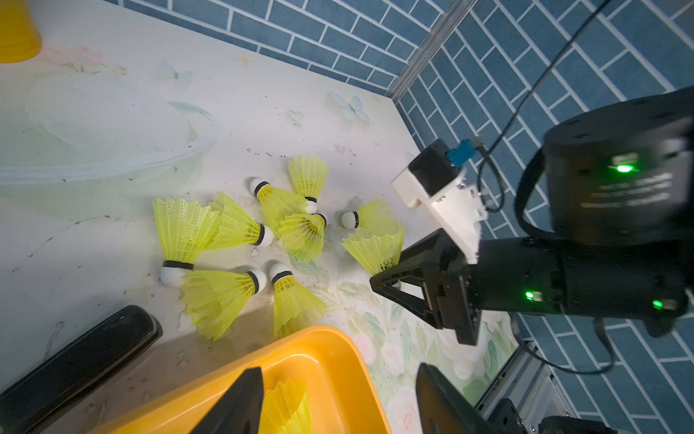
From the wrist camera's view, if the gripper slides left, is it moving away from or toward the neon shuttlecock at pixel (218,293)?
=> toward
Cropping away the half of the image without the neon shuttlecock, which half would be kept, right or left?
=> left
